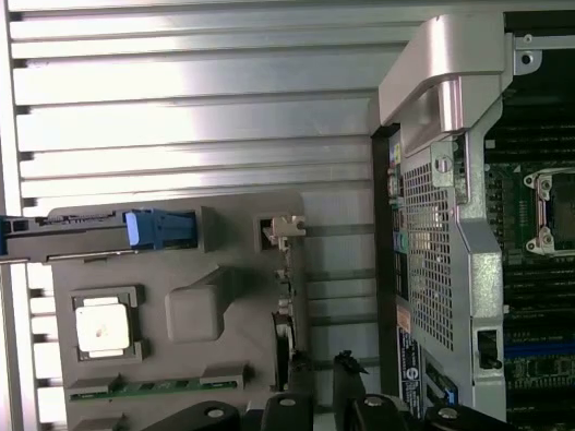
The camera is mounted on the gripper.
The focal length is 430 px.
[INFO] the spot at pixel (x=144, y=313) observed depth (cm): 37.2
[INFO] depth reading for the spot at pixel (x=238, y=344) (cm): 37.2
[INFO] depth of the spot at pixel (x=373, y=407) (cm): 10.1
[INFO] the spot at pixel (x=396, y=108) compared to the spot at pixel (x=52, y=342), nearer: spot at pixel (x=396, y=108)
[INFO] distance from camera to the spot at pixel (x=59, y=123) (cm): 38.5
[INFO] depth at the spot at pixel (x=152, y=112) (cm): 38.4
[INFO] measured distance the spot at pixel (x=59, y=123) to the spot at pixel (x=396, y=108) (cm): 29.0
